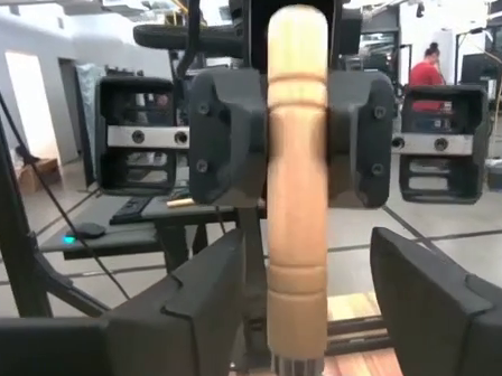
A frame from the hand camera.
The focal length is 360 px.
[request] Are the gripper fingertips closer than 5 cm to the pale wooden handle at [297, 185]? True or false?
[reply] True
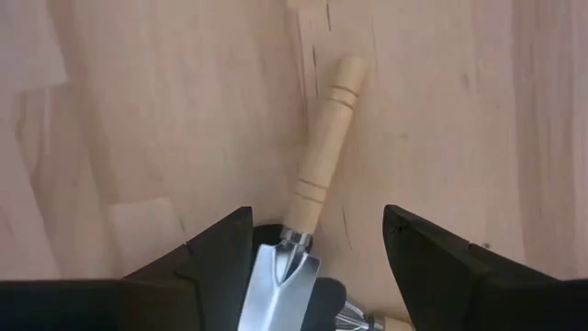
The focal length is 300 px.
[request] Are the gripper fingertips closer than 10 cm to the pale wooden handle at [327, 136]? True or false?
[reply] True
